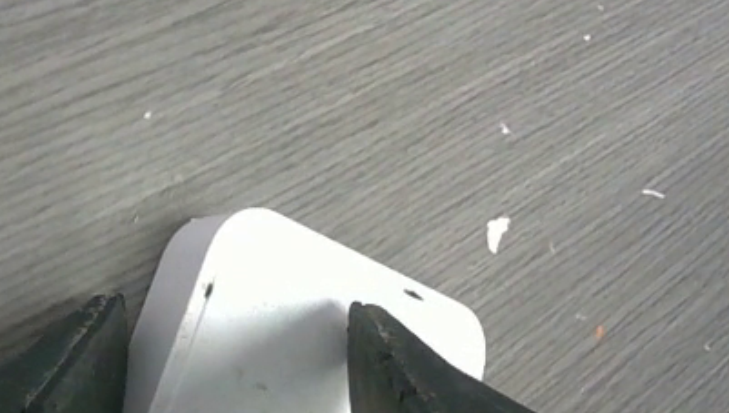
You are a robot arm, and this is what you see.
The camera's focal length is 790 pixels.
[request] Length of the straight line joining point (680, 348) and point (497, 111)? (in centimeters) Number only.
[reply] 9.7
[request] Would point (386, 79) be more than 10 cm from the camera in this shot?
[reply] Yes
[request] Compared with point (699, 339), is point (189, 19) farther from the camera?
[reply] No
[request] If I'm looking through this camera, how far away is point (640, 224)? (in centimeters) Number only.
[reply] 24.3
